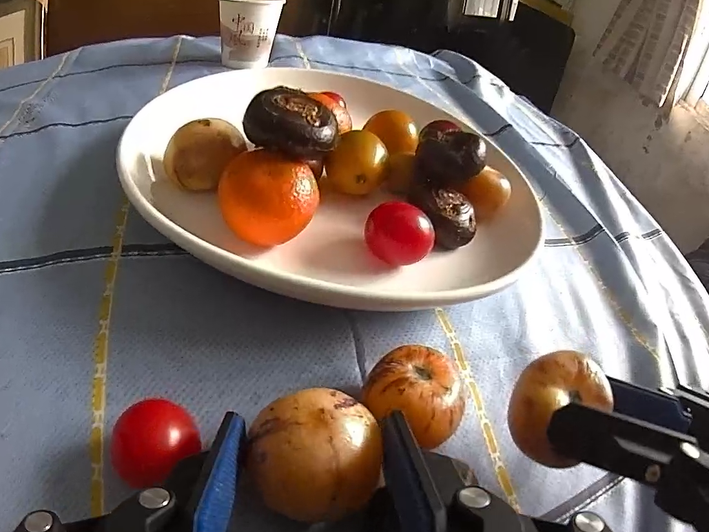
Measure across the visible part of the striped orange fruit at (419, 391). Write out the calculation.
Actual size: about 3.7 cm
Endpoints: (375, 363), (462, 419)
Size in the image = sqrt((462 - 375)^2 + (419 - 363)^2) = 103 px
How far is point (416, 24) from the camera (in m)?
0.949
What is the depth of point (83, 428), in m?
0.128
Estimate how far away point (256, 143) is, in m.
0.160
